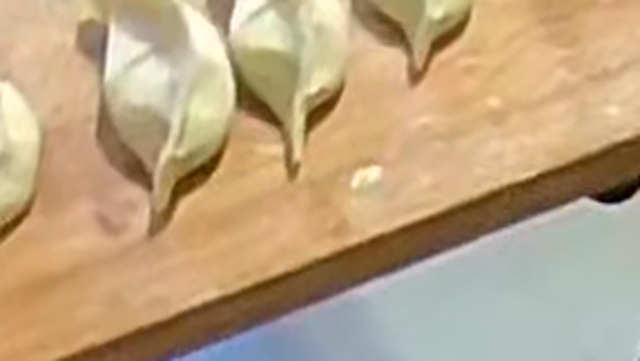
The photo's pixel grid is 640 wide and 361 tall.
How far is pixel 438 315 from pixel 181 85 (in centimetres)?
86.9

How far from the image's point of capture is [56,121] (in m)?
0.362

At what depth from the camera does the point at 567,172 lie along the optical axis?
35.7 cm

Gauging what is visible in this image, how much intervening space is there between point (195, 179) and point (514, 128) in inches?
3.00

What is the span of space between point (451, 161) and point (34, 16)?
11.5 centimetres

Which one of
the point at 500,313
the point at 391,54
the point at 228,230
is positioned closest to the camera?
the point at 228,230

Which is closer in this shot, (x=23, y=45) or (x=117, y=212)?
(x=117, y=212)

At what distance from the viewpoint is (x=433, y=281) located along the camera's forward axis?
3.883 ft

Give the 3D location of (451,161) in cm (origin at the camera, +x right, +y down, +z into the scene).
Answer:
(3.0, -0.4, 35.5)

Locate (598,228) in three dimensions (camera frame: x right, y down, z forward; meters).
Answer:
(0.216, 0.037, 1.183)

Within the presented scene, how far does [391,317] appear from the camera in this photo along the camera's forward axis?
118.3cm

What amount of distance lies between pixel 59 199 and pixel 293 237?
5.4 centimetres

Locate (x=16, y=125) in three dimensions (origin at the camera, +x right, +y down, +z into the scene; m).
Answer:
(-0.067, -0.012, 0.340)

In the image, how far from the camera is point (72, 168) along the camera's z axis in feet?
1.164

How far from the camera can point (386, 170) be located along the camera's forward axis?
0.353 meters

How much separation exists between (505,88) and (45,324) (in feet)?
0.406

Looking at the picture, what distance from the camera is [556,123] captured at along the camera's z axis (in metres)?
0.362

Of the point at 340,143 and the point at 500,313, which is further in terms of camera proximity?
the point at 500,313

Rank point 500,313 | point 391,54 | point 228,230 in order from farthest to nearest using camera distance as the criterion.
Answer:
point 500,313 → point 391,54 → point 228,230

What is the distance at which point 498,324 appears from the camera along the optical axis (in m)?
1.195

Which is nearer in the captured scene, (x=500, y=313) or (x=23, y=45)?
(x=23, y=45)

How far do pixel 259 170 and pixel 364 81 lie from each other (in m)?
0.037

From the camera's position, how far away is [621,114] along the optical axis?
36.3 centimetres
